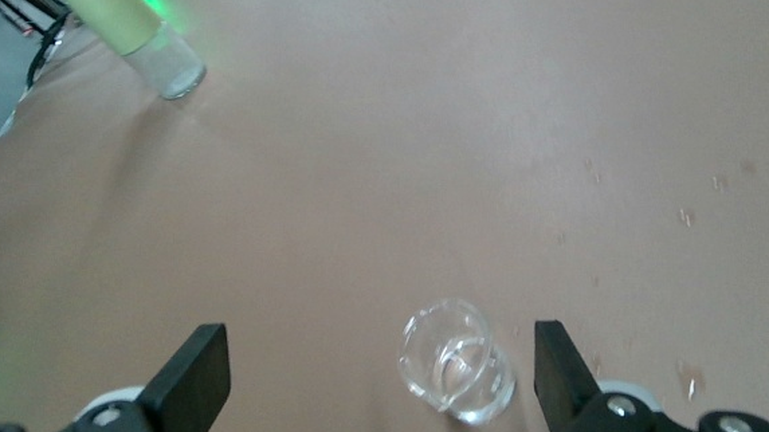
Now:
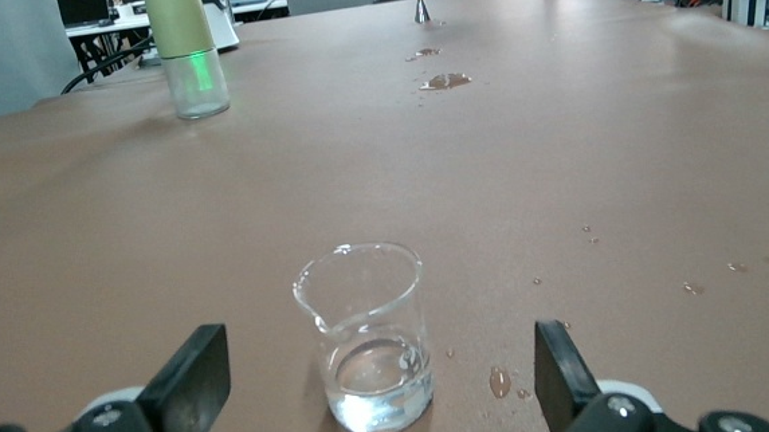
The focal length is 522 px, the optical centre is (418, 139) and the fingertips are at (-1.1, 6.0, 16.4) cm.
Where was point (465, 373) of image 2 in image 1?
[530, 349]
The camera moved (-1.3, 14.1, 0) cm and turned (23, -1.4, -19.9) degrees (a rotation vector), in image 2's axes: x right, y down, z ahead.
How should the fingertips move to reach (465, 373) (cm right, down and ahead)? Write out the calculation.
Same point in image 1: (530, 349)
Lens distortion: small
Without the rotation = (530, 349) rotated by (-23, 1.4, 19.9) degrees = (433, 699)
Shift in y = 699 - 373 = 326 px
Pixels from centre = 699 - 139 = 560 px
Depth = (focal length * move down - pixels from centre * move ahead) / shift = (522 * 14.1 - 560 * 0) / 326 = (7360.2 - 0) / 326 = 7360.2 / 326 = 22.6 cm
Right of the camera = (x - centre x) * depth / focal length = (465 - 418) * 22.6 / 522 = 2.0 cm
Down from the camera = (y - centre y) * depth / focal length = (373 - 139) * 22.6 / 522 = 10.1 cm
Offset = (right, down, depth) - fingertips = (2.0, 10.1, 22.6) - (-1.1, 6.0, 16.4) = (3.1, 4.1, 6.2) cm
Between the fingers? no
